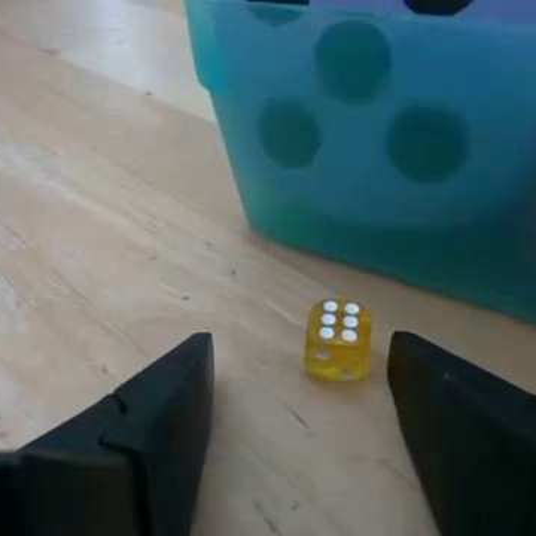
What's the grasp width for the tiny yellow die @ (x=340, y=341)?
0.5 in

